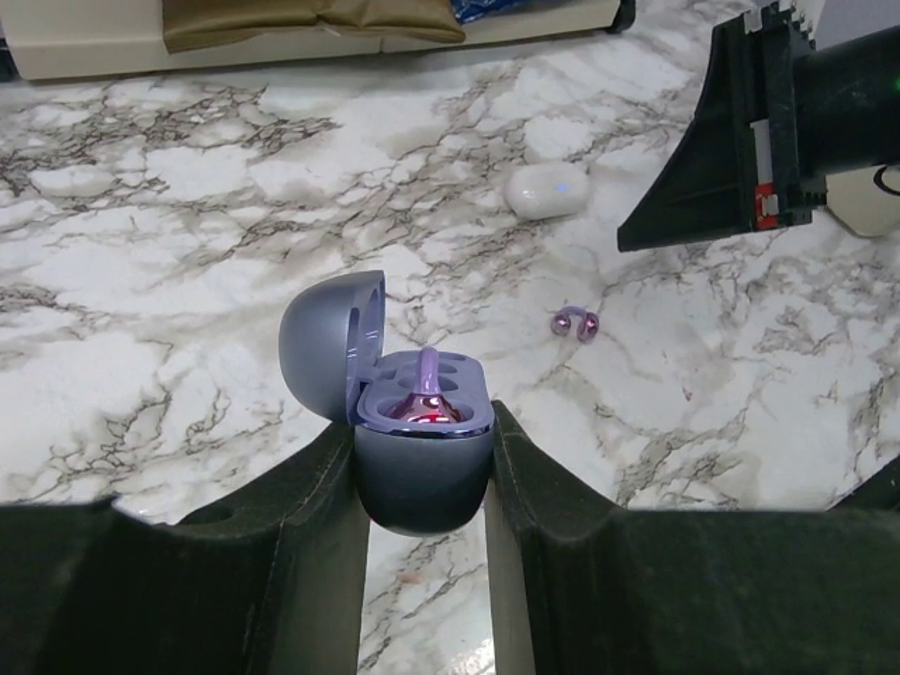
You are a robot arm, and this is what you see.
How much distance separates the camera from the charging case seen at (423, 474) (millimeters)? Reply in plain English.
Relative to the camera, the charging case seen at (423, 474) sits at a depth of 94 millimeters.
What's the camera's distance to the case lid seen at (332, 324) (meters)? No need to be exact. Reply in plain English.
The case lid seen at (332, 324) lies at roughly 0.12 meters from the camera.
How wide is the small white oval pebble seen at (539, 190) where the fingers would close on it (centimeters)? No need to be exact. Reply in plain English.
A grasp on the small white oval pebble seen at (539, 190) requires a jaw opening of about 4 centimeters.
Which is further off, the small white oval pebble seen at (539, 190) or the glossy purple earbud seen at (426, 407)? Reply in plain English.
Of the small white oval pebble seen at (539, 190) and the glossy purple earbud seen at (426, 407), the one with the larger depth is the small white oval pebble.
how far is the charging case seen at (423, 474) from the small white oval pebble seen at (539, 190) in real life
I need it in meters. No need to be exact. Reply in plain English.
The vector from the small white oval pebble seen at (539, 190) to the charging case seen at (423, 474) has a length of 0.32 meters.
